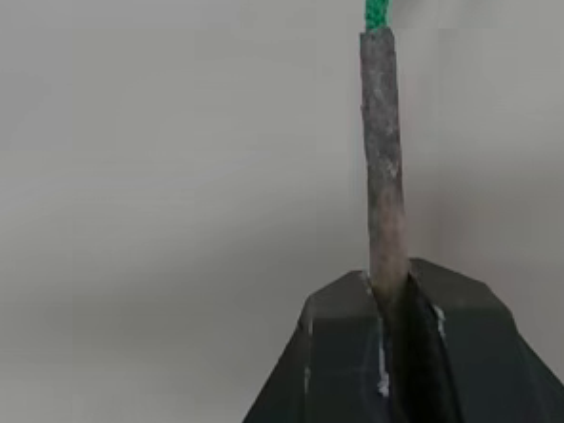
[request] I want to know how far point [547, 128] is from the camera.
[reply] 0.102 metres.
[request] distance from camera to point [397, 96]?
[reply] 0.098 metres.
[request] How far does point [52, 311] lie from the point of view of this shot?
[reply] 0.101 metres.
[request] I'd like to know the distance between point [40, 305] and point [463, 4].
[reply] 0.071 metres.
